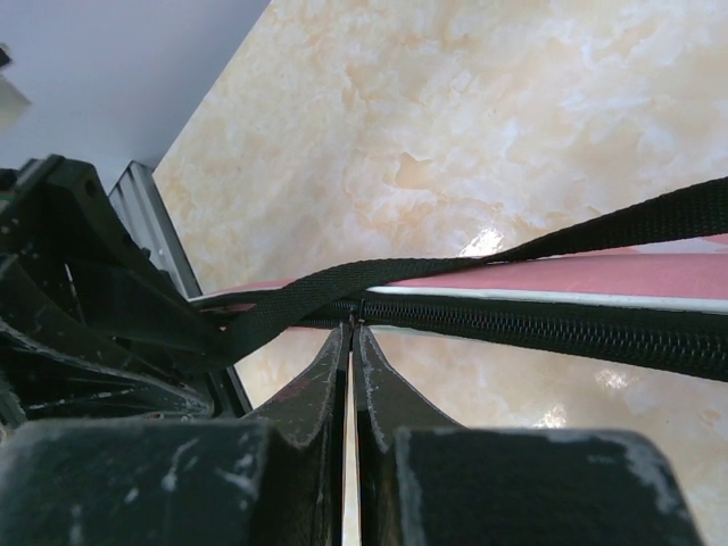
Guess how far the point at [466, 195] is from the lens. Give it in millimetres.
320 mm.
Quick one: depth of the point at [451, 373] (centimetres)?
30.0 cm.
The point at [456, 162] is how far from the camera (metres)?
0.331 m.
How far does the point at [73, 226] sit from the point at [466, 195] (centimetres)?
24.1 cm.
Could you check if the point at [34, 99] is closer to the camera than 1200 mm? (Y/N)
Y.
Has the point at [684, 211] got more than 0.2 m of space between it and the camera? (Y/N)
N.
